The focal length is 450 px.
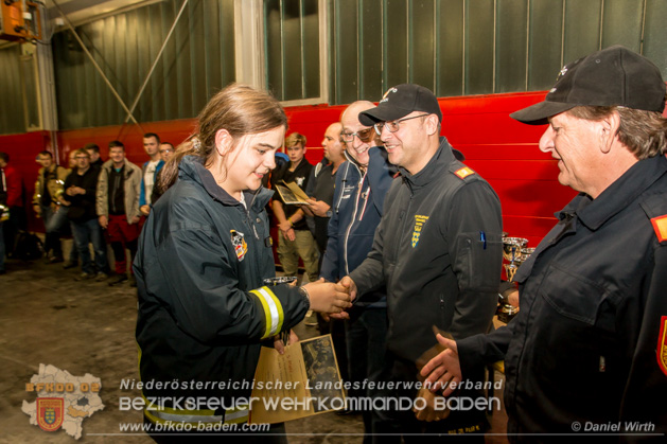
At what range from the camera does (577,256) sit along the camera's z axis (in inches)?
49.2

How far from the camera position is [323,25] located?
5.95 metres

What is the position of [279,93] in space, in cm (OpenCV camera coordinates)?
(-79, -188, 664)

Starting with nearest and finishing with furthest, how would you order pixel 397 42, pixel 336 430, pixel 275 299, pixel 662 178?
1. pixel 662 178
2. pixel 275 299
3. pixel 336 430
4. pixel 397 42

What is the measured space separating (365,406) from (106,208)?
5.67m

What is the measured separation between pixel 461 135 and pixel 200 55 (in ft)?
15.4

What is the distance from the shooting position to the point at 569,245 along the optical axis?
4.26 ft

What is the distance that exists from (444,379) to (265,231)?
91 centimetres

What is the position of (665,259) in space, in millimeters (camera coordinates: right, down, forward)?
(770, 86, 1051)

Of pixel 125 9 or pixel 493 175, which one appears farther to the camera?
pixel 125 9

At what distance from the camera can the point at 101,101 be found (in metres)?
9.10

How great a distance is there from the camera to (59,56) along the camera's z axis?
9609 mm

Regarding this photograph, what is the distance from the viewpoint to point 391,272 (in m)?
2.16

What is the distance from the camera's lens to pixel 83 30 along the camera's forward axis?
9133 mm

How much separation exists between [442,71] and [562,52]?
1.23 meters

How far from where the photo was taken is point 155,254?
1.47 metres

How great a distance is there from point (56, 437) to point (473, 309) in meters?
3.08

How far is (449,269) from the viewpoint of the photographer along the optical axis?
1.97m

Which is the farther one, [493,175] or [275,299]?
[493,175]

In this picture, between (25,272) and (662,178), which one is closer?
(662,178)

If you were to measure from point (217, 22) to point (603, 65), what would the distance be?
6.91 metres

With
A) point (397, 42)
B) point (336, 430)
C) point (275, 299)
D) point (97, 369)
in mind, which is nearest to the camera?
point (275, 299)

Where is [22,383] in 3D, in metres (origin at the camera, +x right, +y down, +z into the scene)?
(-2.68, 1.39, 3.91)
